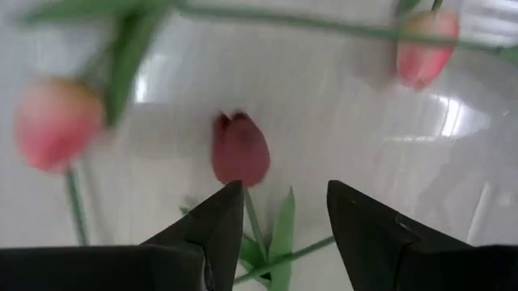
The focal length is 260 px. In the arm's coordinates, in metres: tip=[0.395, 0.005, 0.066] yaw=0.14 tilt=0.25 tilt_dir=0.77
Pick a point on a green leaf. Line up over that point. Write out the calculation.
Green leaf: pixel (281, 246)
Going straight down, the gripper lands at: (259, 160)
Gap right in the picture ≈ 0.018 m
Gap up in the picture ≈ -0.070 m
Picture right, in the arm's axes = (cos(yaw), sin(yaw)) = (cos(0.14), sin(0.14)) = (0.990, 0.140)
Picture up, in the arm's axes = (-sin(yaw), cos(yaw)) = (-0.140, 0.990)
Move = gap right × picture right + gap up × picture up = 0.018 × (0.990, 0.140) + (-0.070) × (-0.140, 0.990) = (0.028, -0.067) m
Goal = tip + move = (0.395, 0.005) + (0.028, -0.067) = (0.423, -0.062) m
Length of the move = √(0.028² + (-0.067)²) = 0.073 m
Lined up before the move (within 0.02 m)? 0.073 ≥ 0.02, so no
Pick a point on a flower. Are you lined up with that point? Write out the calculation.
Flower: pixel (239, 146)
Going straight down, the gripper lands at: (259, 160)
Gap right in the picture ≈ -0.013 m
Gap up in the picture ≈ 0.010 m
Picture right, in the arm's axes = (cos(yaw), sin(yaw)) = (cos(0.14), sin(0.14)) = (0.990, 0.140)
Picture up, in the arm's axes = (-sin(yaw), cos(yaw)) = (-0.140, 0.990)
Move = gap right × picture right + gap up × picture up = -0.013 × (0.990, 0.140) + 0.010 × (-0.140, 0.990) = (-0.014, 0.008) m
Goal = tip + move = (0.395, 0.005) + (-0.014, 0.008) = (0.381, 0.013) m
Length of the move = √((-0.014)² + 0.008²) = 0.016 m
Lined up (within 0.02 m)? 0.016 < 0.02, so yes
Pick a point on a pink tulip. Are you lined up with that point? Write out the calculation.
Pink tulip: pixel (58, 120)
Going straight down, the gripper lands at: (259, 160)
Gap right in the picture ≈ -0.096 m
Gap up in the picture ≈ 0.031 m
Picture right, in the arm's axes = (cos(yaw), sin(yaw)) = (cos(0.14), sin(0.14)) = (0.990, 0.140)
Picture up, in the arm's axes = (-sin(yaw), cos(yaw)) = (-0.140, 0.990)
Move = gap right × picture right + gap up × picture up = -0.096 × (0.990, 0.140) + 0.031 × (-0.140, 0.990) = (-0.099, 0.017) m
Goal = tip + move = (0.395, 0.005) + (-0.099, 0.017) = (0.296, 0.022) m
Length of the move = √((-0.099)² + 0.017²) = 0.100 m
Lined up (within 0.02 m)? 0.100 ≥ 0.02, so no
